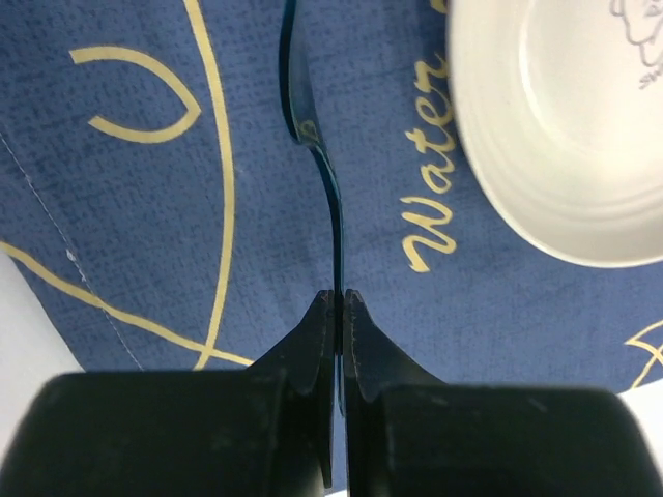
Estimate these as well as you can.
- Euclidean the blue utensil @ (x=333, y=213)–the point at (x=139, y=93) (m): 0.08
